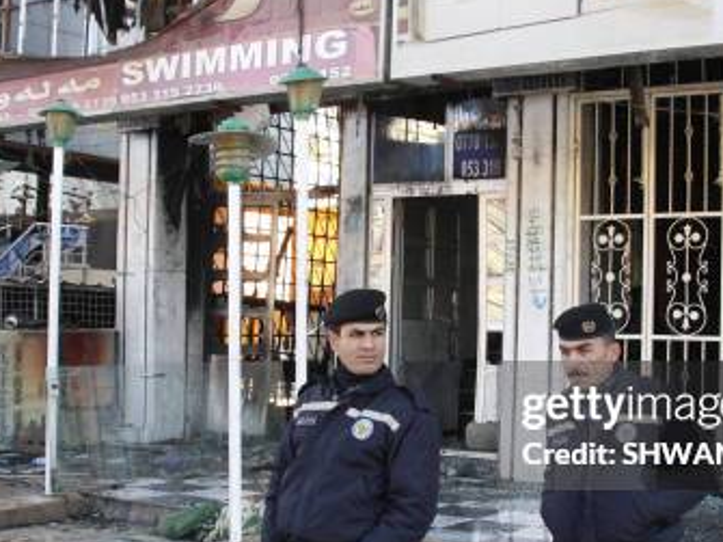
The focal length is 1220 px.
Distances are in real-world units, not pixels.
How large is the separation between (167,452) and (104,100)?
3.57 metres

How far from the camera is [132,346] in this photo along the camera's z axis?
1338cm

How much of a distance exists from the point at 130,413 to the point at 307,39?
4.53m

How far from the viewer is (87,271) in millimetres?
16034

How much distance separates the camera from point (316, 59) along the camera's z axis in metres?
10.4

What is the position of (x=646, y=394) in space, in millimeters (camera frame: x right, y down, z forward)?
(946, 409, 4036)

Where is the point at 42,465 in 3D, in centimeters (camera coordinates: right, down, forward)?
(-300, 183, 1150)

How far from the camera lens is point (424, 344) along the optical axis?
39.6ft

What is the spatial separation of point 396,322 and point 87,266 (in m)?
5.92

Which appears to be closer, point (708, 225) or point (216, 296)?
point (708, 225)

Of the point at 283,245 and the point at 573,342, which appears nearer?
the point at 573,342

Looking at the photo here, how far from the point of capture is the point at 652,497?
3841 mm

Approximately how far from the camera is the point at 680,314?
9629 millimetres

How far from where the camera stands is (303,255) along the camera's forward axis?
23.9ft

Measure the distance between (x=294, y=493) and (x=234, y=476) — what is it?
3.26 metres

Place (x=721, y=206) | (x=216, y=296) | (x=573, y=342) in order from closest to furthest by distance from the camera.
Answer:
(x=573, y=342) → (x=721, y=206) → (x=216, y=296)

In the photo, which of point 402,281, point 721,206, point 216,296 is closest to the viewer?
point 721,206

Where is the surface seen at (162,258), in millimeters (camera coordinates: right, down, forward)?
(-2182, -142, 13438)

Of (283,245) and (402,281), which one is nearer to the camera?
(402,281)

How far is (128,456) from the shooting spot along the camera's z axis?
463 inches

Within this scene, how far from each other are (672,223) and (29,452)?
22.8 ft

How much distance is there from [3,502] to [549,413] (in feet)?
18.9

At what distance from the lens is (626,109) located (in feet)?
32.7
